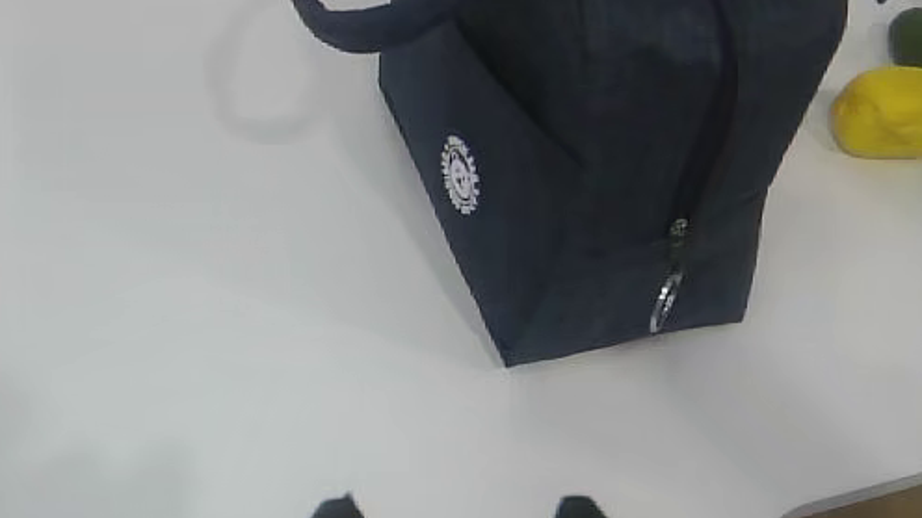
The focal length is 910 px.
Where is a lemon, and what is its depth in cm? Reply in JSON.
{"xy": [896, 112], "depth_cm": 50.1}
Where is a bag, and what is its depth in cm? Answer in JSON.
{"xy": [599, 73], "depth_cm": 31.7}
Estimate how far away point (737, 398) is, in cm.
43.7
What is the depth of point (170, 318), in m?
0.448
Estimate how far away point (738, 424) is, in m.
0.429
